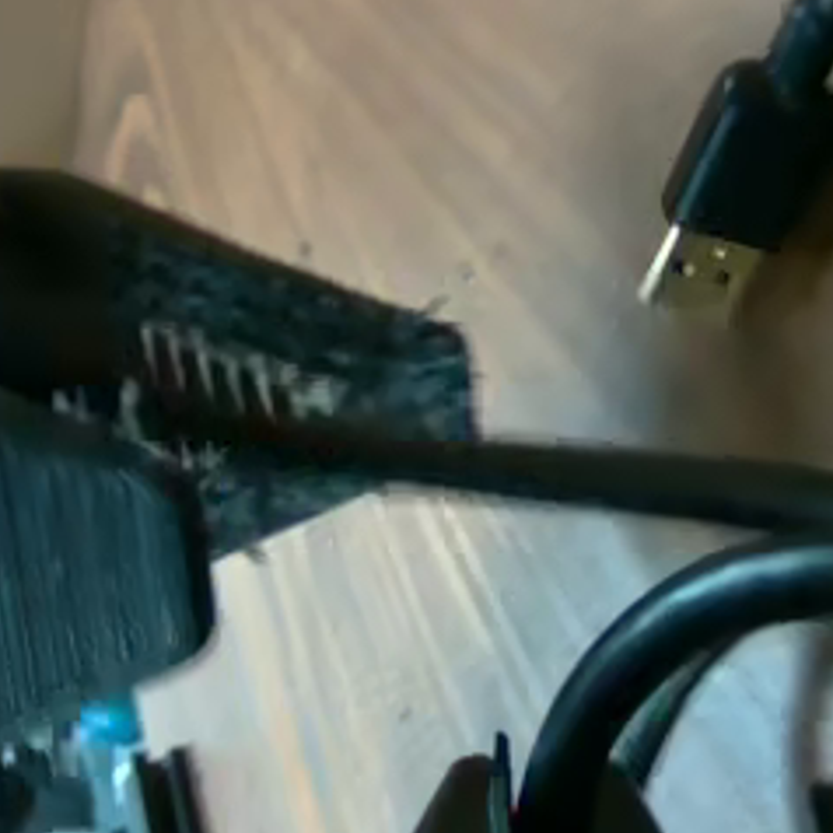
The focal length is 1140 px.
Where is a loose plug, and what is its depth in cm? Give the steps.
Location: (729, 187)
Opposite edges: (678, 165), (797, 224)
Size in the image = √((797 − 678)² + (224 − 165)²) = 133 px
True size ≈ 1.6 cm
Distance = focal length × true size / size in the image = 1140 × 1.6 / 133 = 13.7 cm
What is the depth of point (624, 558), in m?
0.167
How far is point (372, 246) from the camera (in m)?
0.253
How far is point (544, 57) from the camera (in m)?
0.189
